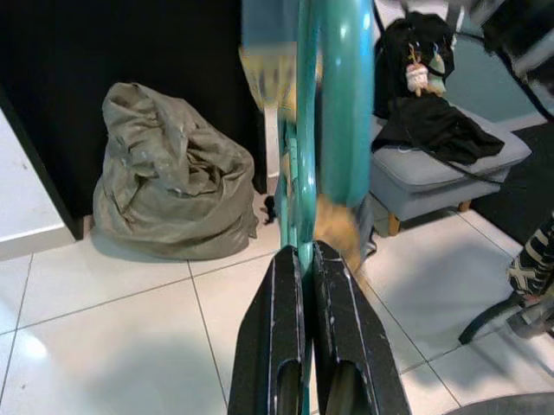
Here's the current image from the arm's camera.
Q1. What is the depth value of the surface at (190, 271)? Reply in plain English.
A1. 114.9 centimetres from the camera.

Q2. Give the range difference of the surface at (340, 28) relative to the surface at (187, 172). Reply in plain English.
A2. About -95.4 centimetres.

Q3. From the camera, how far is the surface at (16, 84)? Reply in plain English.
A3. Approximately 94.3 centimetres.

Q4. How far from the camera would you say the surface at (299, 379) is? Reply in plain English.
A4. I'd estimate 6.7 centimetres.

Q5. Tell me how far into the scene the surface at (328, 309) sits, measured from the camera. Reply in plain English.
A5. That's 7.6 centimetres.

